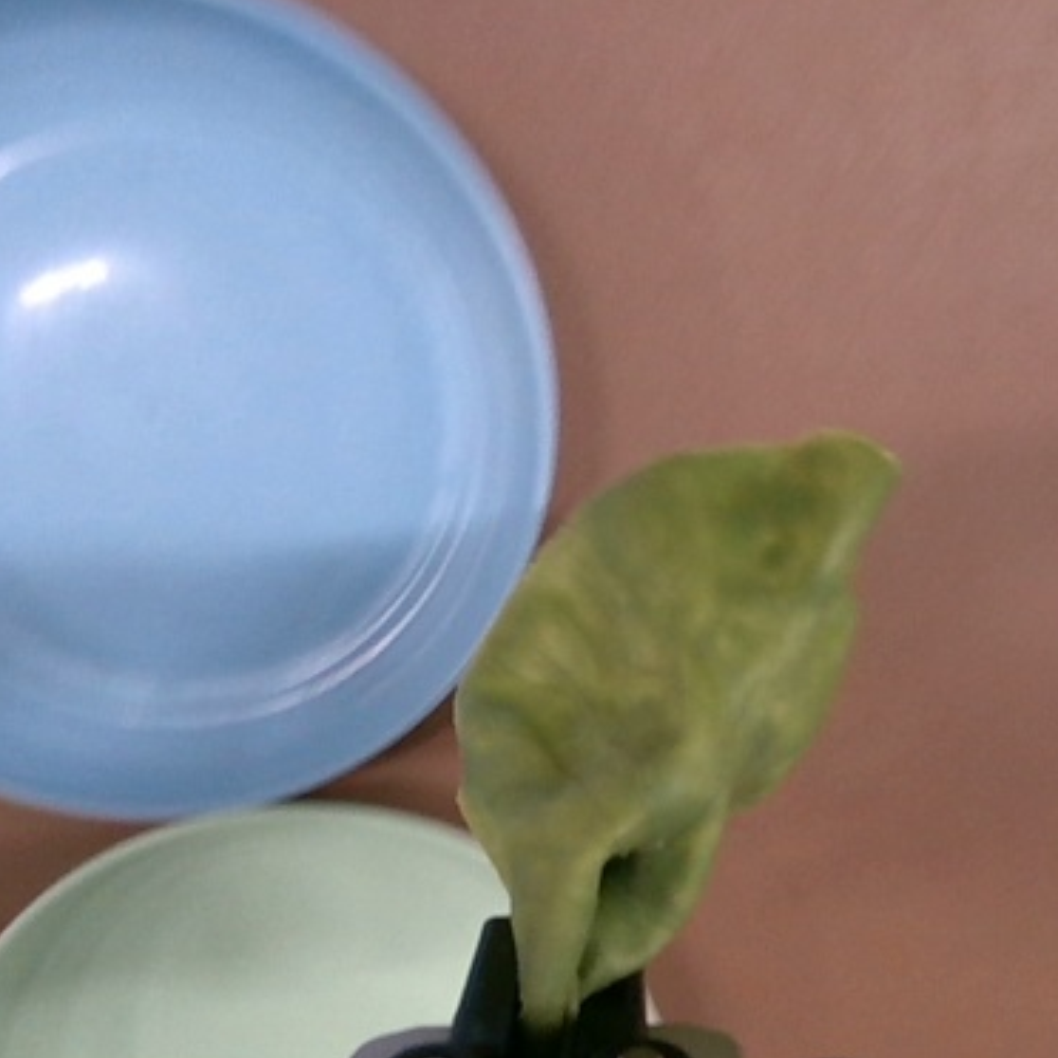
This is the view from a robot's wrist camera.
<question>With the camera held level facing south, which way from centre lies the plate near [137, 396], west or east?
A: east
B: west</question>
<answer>A</answer>
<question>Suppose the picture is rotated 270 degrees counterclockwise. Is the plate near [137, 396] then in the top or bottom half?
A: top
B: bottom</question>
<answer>A</answer>
